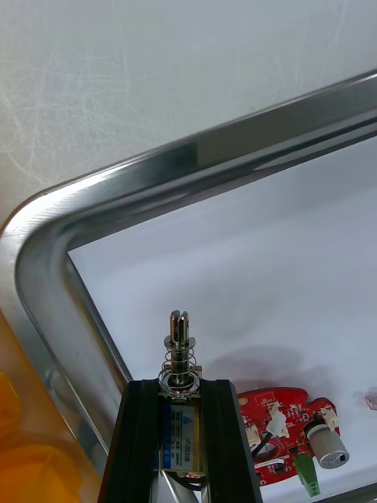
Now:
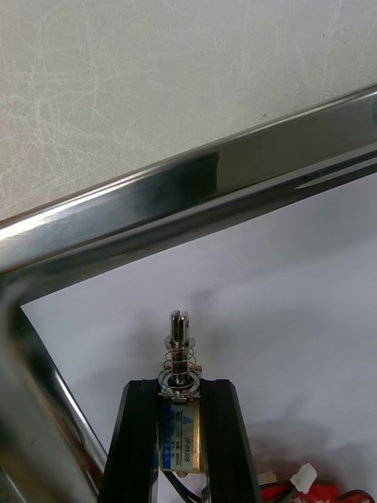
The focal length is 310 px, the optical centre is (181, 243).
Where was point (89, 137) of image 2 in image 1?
[121, 124]
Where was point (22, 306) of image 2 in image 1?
[69, 253]
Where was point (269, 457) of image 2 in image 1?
[256, 377]
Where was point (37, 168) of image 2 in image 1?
[82, 147]
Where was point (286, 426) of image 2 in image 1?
[269, 351]
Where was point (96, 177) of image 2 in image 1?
[127, 153]
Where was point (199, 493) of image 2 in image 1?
hidden
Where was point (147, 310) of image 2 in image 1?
[163, 257]
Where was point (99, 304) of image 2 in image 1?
[127, 252]
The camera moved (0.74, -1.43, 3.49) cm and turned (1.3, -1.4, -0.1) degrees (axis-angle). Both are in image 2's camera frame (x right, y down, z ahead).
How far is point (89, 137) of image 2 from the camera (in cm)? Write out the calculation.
In image 1: (121, 124)
Lens distortion: small
Corrected for the turn = (121, 124) rotated by (-1.3, 1.4, 0.1) degrees = (129, 132)
Disparity in x = 129 − 89 = 40 px
Pixels from centre = 129 − 181 = -52 px
Depth = (focal length × move right − pixels from centre × move ahead) / disparity = (310 × 0.74 − (-52) × 3.49) / 40 = (229.4 − (-181.48)) / 40 = 410.88 / 40 = 10.3 cm
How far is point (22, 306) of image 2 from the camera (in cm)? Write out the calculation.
In image 1: (69, 253)
Lens distortion: small
Corrected for the turn = (69, 253) rotated by (-1.3, 1.4, 0.1) degrees = (77, 260)
Disparity in x = 77 − 22 = 55 px
Pixels from centre = 77 − 181 = -104 px
Depth = (focal length × move right − pixels from centre × move ahead) / disparity = (310 × 0.74 − (-104) × 3.49) / 55 = (229.4 − (-362.96)) / 55 = 592.36 / 55 = 10.8 cm
